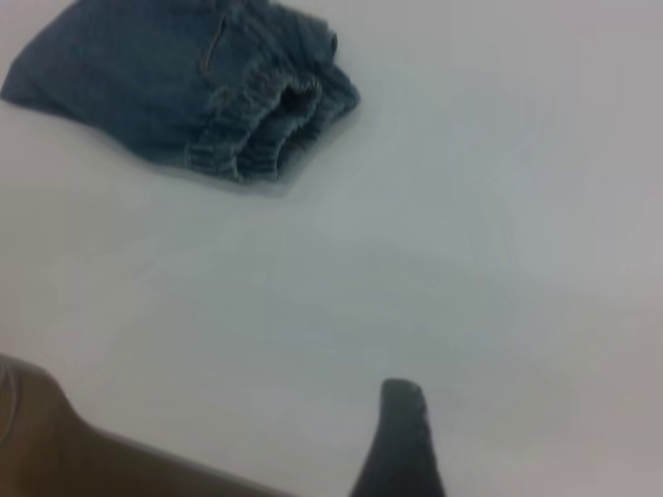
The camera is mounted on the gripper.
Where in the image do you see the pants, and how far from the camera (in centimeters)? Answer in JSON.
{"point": [175, 83], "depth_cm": 53.7}
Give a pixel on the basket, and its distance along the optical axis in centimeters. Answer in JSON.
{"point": null, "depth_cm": null}
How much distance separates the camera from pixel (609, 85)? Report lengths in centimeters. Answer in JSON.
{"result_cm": 58.3}
